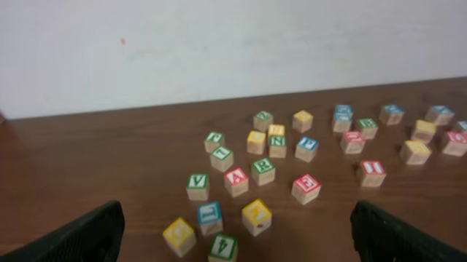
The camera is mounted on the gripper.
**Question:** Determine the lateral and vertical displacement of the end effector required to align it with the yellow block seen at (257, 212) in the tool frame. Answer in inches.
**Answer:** 1.2 in to the right / 6.8 in down

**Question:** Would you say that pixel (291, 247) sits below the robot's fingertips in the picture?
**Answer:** yes

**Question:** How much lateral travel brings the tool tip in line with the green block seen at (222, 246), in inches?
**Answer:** 0.6 in to the left

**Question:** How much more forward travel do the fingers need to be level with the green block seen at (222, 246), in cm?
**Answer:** 12.8 cm

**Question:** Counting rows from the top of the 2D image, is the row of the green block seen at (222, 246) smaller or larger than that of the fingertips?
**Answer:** larger

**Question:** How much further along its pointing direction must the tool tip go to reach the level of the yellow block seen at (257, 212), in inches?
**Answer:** 6.8 in

